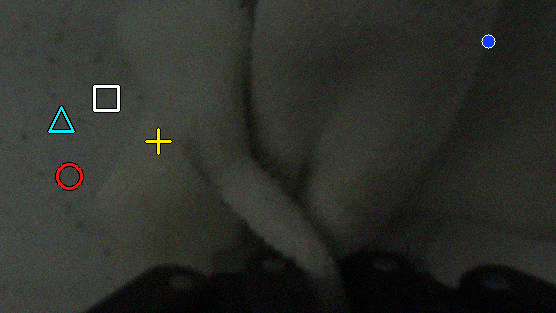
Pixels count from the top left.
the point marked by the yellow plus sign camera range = 151 mm.
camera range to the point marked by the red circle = 177 mm.
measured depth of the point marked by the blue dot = 161 mm.
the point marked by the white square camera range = 165 mm.
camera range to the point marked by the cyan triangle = 167 mm.
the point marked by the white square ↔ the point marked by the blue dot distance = 91 mm.
